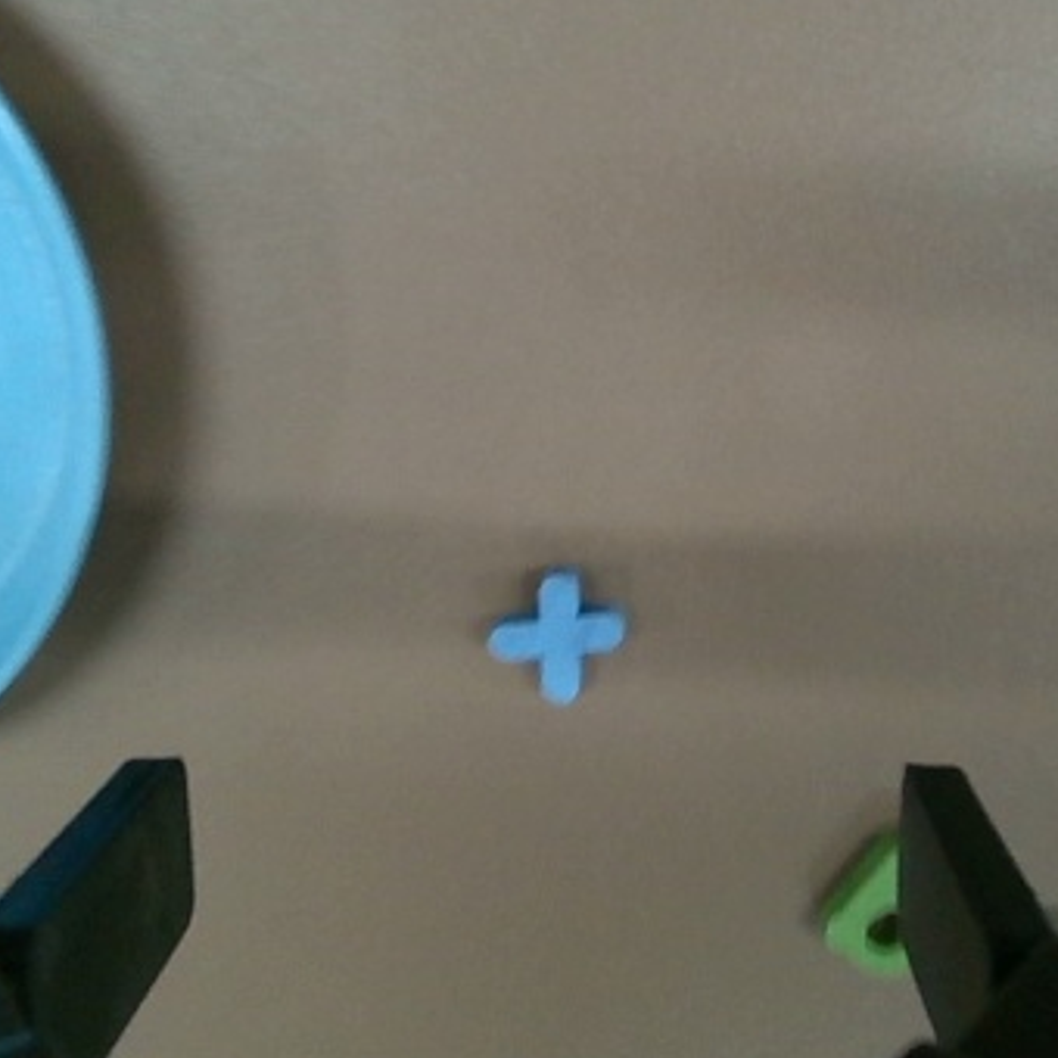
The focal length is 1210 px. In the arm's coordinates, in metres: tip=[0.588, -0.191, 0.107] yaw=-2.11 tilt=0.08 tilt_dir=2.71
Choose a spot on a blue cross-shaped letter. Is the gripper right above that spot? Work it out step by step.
Blue cross-shaped letter: pixel (564, 630)
Going straight down, the gripper lands at: (569, 577)
Gap right in the picture ~ -0.001 m
Gap up in the picture ~ -0.012 m
Picture right, in the arm's axes = (cos(yaw), sin(yaw)) = (cos(-2.11), sin(-2.11)) = (-0.513, -0.858)
Picture up, in the arm's axes = (-sin(yaw), cos(yaw)) = (0.858, -0.513)
Move = gap right * picture right + gap up * picture up = -0.001 * (-0.513, -0.858) + (-0.012) * (0.858, -0.513) = (-0.010, 0.007) m
Target = tip + move = (0.588, -0.191) + (-0.010, 0.007) = (0.578, -0.184) m
Distance to move = sqrt((-0.010)**2 + 0.007**2) = 0.012 m
Lined up (within 0.02 m)? 0.012 < 0.02, so yes
